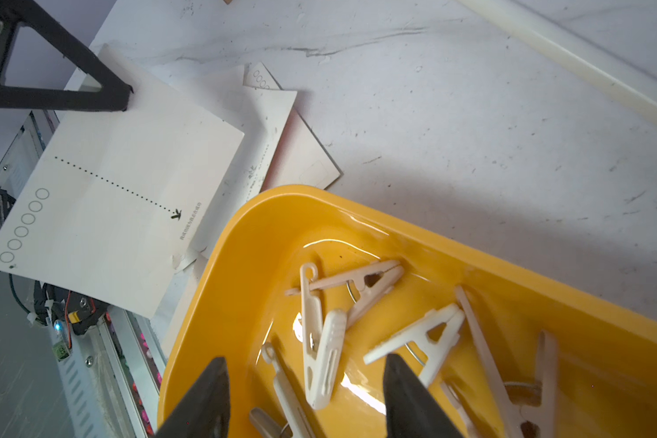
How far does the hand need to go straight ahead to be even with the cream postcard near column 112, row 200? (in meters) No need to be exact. Approximately 0.11m.
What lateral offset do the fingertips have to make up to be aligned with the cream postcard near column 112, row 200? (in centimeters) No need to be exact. 13cm left.
